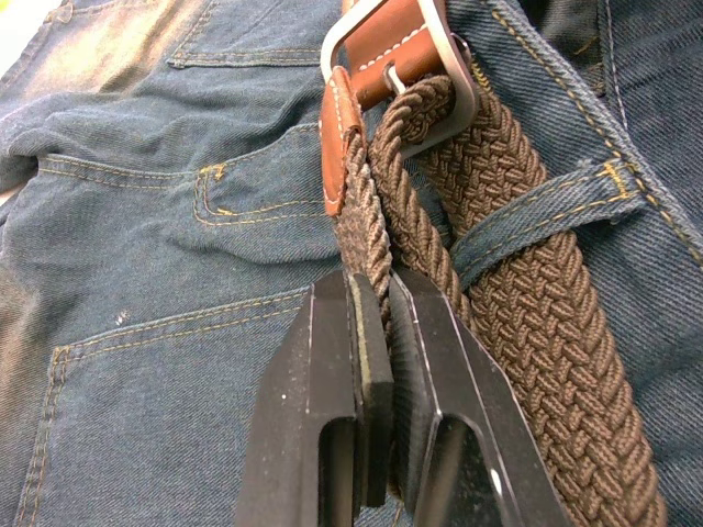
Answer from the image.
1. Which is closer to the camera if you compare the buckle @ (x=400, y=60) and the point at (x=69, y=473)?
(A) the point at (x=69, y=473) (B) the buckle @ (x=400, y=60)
B
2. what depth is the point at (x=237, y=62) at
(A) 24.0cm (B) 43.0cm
A
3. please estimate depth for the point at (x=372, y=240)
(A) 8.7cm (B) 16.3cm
A
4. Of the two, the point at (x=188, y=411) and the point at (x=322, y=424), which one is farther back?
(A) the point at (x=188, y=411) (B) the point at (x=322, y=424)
A
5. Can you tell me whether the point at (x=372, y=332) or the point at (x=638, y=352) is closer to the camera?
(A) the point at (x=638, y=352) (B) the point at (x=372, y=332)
B
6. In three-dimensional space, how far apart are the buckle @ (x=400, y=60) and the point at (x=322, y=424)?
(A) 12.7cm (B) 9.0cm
B
